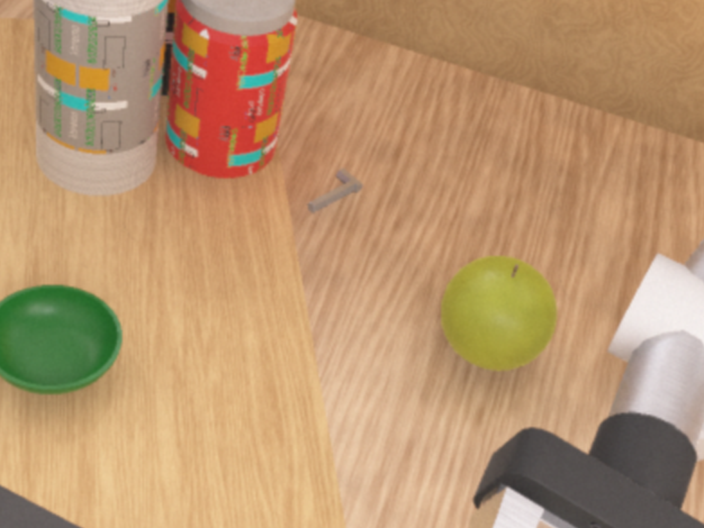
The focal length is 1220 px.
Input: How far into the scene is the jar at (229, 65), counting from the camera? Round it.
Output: 33 inches
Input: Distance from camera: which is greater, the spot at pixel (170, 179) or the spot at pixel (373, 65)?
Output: the spot at pixel (373, 65)
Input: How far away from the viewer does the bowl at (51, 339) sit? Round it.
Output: 31 inches
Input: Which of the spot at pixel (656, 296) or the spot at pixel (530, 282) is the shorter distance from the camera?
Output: the spot at pixel (656, 296)
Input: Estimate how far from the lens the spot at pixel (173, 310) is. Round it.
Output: 33 inches
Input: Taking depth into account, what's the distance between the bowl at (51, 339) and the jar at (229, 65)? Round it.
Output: 9 inches
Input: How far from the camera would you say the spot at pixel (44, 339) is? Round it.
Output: 31 inches
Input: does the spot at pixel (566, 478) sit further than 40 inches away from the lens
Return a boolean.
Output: false
